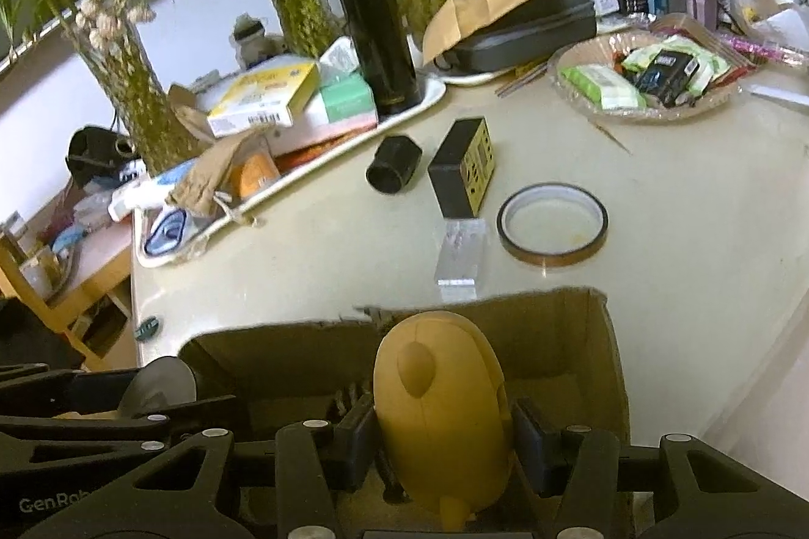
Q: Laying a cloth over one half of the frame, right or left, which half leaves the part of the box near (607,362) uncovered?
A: Left.
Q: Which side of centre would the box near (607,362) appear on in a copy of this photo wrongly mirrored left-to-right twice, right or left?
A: Right.
